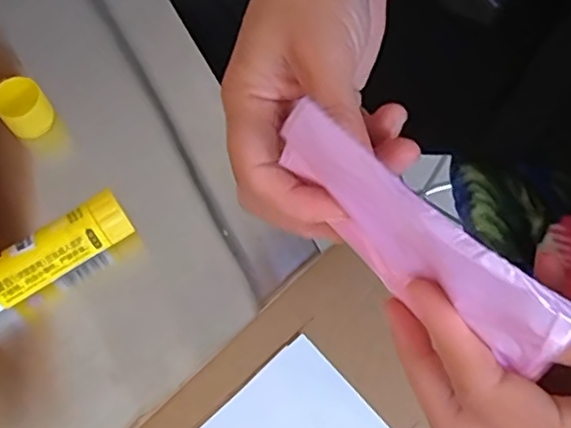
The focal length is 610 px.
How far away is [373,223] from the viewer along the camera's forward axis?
212mm

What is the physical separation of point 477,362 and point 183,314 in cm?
20.7

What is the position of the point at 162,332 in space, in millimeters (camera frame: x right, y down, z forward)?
(-72, 70, 359)

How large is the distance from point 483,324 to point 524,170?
0.257 meters

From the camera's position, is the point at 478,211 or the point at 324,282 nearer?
the point at 324,282

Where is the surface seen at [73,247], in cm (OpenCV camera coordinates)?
(-12.1, 1.9, 34.9)

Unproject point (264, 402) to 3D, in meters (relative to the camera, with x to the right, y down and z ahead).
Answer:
(-0.011, 0.105, 0.340)

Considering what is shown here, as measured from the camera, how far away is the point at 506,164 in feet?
1.421

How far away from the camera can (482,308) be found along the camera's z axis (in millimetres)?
198

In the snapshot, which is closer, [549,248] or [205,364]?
[205,364]

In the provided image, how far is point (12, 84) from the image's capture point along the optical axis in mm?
390

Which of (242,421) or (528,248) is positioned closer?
(242,421)

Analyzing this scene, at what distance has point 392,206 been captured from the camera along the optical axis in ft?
0.658

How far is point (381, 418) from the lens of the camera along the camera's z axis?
33.7 centimetres

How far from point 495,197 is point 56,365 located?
0.995ft

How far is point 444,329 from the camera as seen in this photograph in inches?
8.06

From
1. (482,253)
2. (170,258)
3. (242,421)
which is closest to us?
(482,253)

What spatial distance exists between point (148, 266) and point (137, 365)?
0.065 meters

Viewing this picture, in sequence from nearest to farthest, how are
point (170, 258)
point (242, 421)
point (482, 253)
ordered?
point (482, 253) < point (242, 421) < point (170, 258)

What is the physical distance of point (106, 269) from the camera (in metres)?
0.385

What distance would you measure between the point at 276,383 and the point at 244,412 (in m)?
0.024

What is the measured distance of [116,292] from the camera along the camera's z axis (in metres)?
0.377

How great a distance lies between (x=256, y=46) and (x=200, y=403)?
0.202 meters
